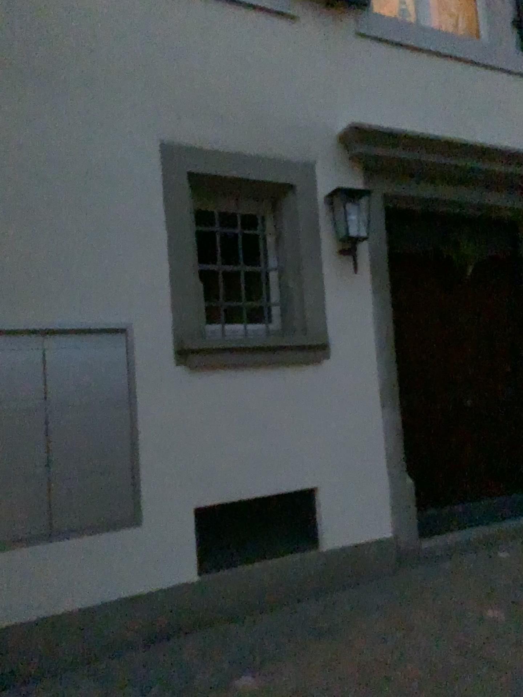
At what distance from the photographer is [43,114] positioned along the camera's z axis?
290 cm

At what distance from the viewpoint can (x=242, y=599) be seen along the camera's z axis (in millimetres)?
3094

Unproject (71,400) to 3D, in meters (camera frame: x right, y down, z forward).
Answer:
(-0.92, 0.29, 2.81)

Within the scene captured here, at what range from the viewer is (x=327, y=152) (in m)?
3.67

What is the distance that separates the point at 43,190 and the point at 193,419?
4.55ft

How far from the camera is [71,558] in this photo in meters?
2.74

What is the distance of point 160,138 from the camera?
125 inches

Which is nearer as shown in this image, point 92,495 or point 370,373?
point 92,495

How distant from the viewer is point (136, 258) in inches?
120

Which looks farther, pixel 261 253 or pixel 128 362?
pixel 261 253

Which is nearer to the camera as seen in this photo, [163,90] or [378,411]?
[163,90]

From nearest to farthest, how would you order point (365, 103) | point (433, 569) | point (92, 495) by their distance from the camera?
1. point (92, 495)
2. point (433, 569)
3. point (365, 103)

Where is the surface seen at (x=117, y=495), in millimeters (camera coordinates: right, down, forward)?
(-713, 770, 2873)

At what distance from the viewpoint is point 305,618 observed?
9.84 ft

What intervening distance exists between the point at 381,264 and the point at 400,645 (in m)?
2.19

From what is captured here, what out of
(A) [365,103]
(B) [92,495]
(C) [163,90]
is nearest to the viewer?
(B) [92,495]

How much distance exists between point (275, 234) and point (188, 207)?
2.08 feet

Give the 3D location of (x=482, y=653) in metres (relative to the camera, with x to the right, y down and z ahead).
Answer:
(0.98, 1.39, 2.56)

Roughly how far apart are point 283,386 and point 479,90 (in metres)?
2.78

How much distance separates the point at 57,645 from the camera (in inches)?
104

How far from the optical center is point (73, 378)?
111 inches

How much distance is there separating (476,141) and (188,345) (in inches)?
106

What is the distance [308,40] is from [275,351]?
2009mm
